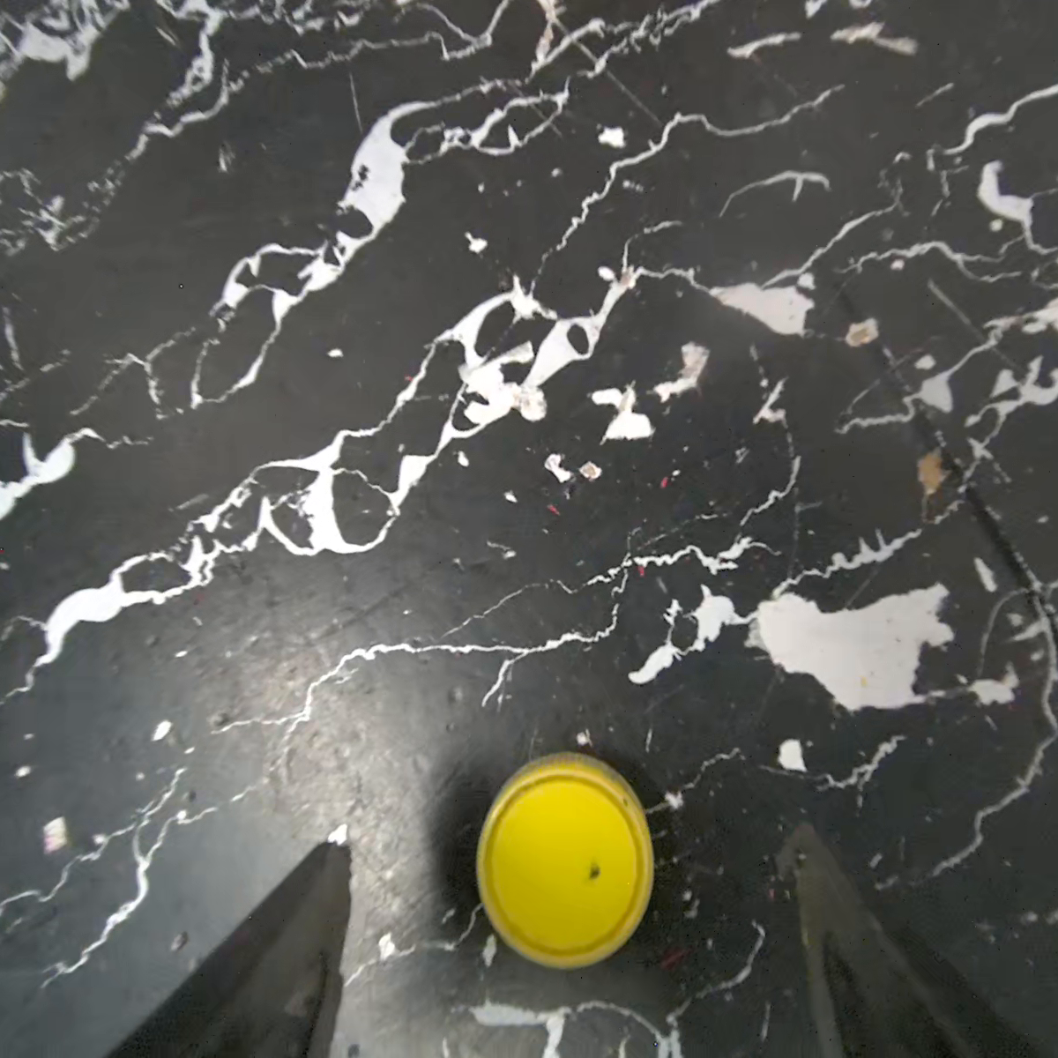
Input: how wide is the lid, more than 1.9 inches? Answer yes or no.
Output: no
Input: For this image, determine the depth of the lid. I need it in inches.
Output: ~4.3 inches
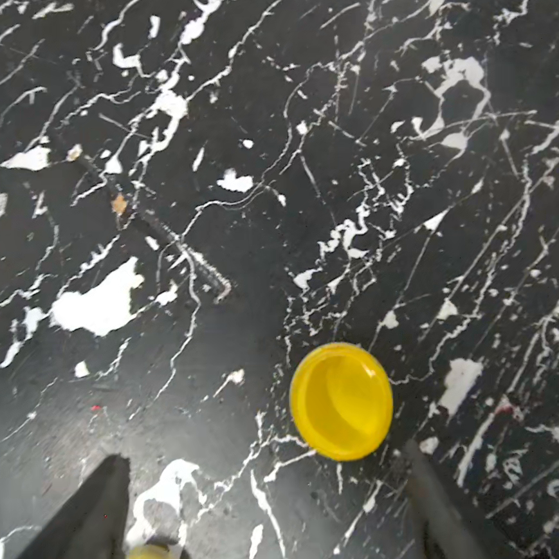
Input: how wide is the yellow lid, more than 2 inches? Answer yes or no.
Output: no
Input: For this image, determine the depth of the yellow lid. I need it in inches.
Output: ~5.1 inches
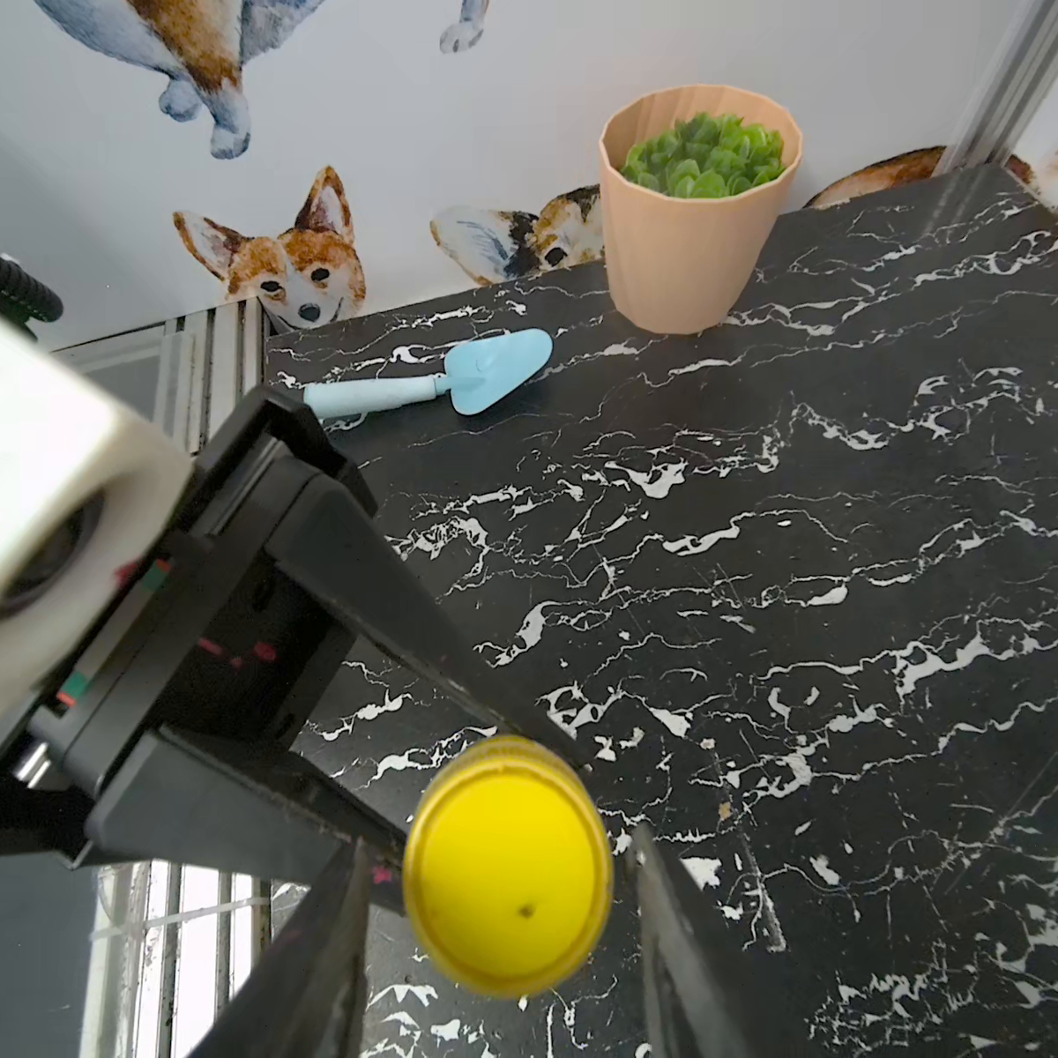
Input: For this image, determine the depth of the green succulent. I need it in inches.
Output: ~15.5 inches
